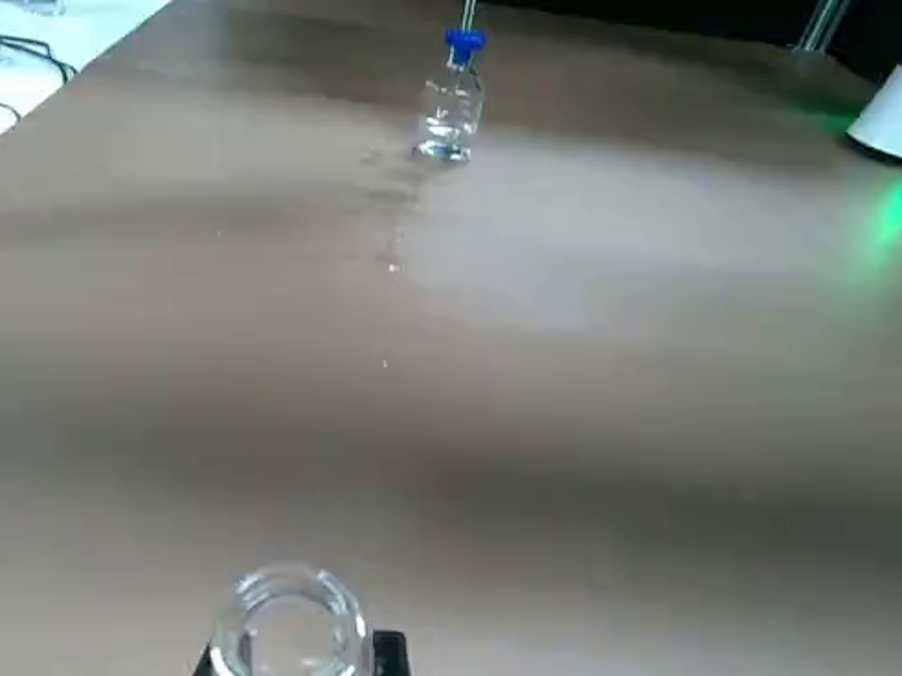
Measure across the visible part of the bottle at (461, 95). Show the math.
Real size ≈ 5.4 cm
Edges: (425, 91), (482, 98)
Size in the image = √((482 − 425)² + (98 − 91)²) = 57 px
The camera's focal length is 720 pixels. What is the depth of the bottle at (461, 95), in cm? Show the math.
Depth = focal length × real size ÷ size in the image = 720 × 5.4 ÷ 57 = 68.2 cm
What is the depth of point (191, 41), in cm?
93.4
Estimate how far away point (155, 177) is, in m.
0.591
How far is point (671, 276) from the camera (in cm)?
55.6
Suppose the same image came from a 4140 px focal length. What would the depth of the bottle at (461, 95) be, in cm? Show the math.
Depth = focal length × real size ÷ size in the image = 4140 × 5.4 ÷ 57 = 392.2 cm
